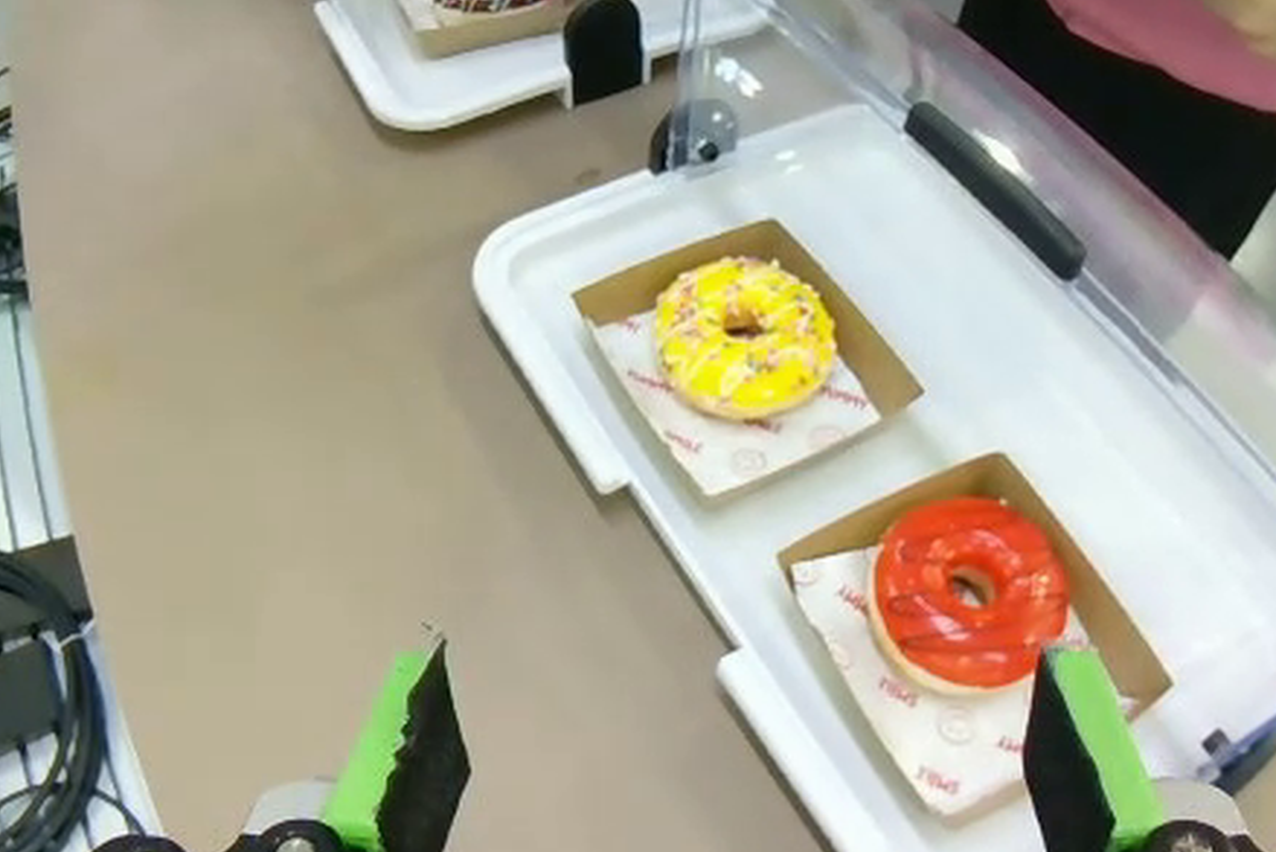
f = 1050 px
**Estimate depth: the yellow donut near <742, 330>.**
54.1 cm

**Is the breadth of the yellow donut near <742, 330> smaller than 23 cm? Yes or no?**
Yes

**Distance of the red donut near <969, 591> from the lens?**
46.0 cm

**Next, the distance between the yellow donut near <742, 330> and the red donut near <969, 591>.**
17.7 cm

